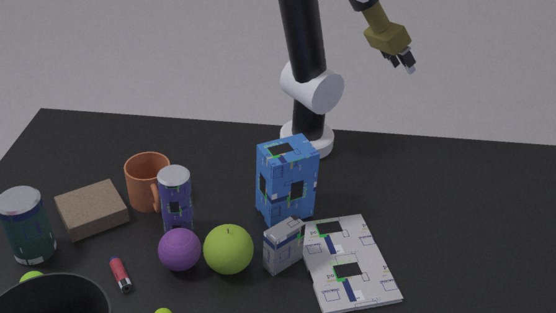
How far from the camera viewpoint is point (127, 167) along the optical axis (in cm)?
96.0

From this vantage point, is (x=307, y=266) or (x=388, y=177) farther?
(x=388, y=177)

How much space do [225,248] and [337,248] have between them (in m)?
0.205

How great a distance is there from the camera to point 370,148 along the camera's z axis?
1151 mm

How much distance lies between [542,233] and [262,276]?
527 mm

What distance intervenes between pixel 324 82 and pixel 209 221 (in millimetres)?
338

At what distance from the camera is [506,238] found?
956 mm

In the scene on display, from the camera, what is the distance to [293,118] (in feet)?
3.597

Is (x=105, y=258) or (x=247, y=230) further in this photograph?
(x=247, y=230)

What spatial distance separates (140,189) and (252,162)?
255mm

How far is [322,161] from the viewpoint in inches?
43.67

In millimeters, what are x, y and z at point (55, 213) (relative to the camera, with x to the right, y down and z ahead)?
(-405, 104, 956)

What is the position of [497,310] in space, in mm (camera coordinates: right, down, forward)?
(348, 244, 831)

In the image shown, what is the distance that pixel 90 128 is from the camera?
1.165 metres

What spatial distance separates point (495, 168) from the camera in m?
1.114

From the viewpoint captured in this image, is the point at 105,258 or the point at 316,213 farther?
the point at 316,213

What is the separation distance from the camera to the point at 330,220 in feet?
3.146
